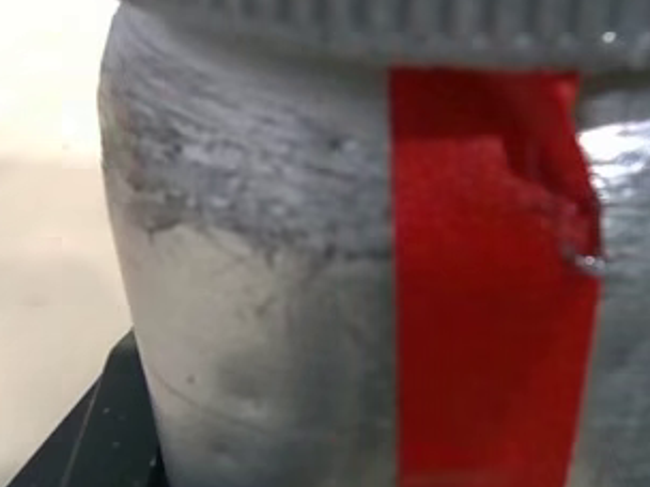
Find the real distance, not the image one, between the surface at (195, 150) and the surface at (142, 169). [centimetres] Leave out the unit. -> 0.5
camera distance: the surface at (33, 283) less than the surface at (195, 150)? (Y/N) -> N.
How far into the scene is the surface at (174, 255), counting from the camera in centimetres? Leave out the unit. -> 5.6
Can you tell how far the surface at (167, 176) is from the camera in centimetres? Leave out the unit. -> 5.6
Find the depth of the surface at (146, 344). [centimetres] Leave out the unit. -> 6.0
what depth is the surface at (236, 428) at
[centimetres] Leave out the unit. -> 5.6
